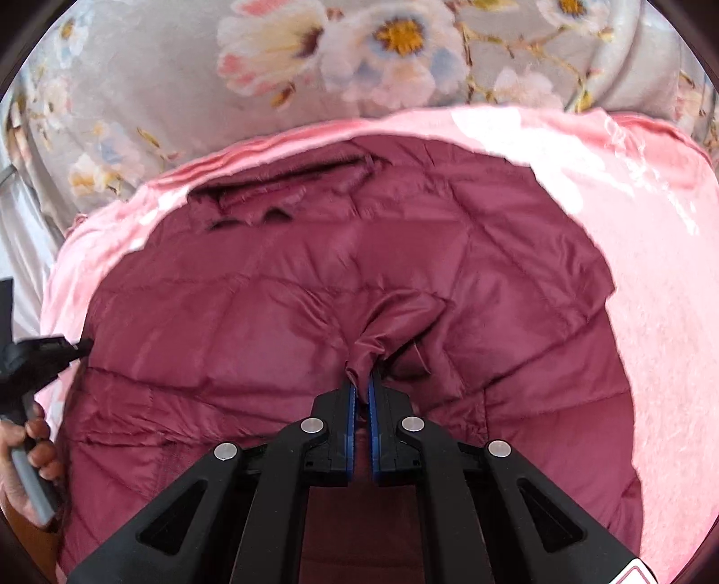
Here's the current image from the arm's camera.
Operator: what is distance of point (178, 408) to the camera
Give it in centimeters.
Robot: 12.8
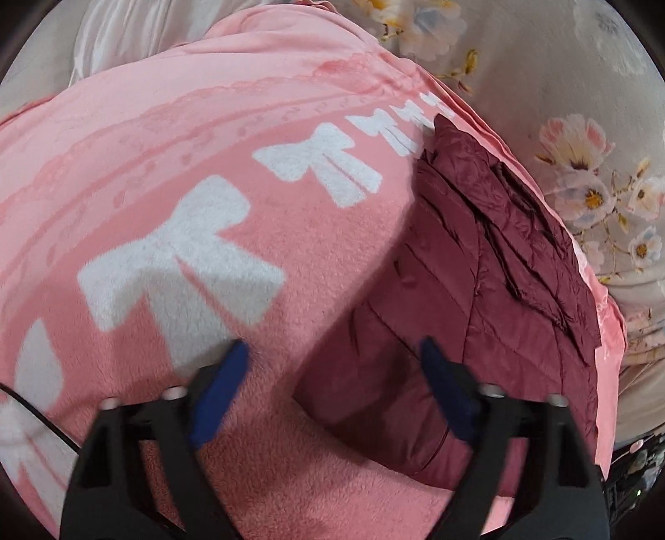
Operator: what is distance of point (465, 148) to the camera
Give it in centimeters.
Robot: 29.5
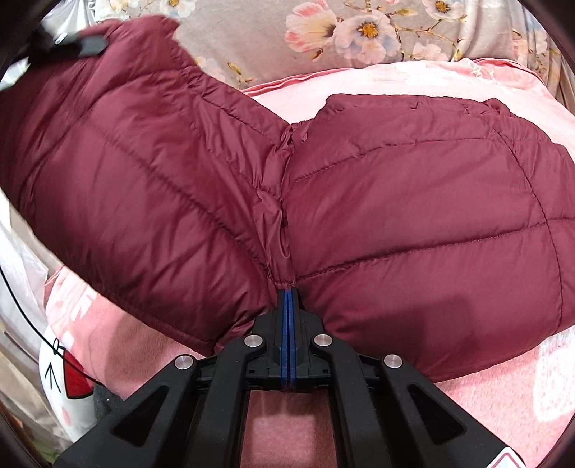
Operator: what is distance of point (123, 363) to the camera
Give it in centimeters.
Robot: 13.5
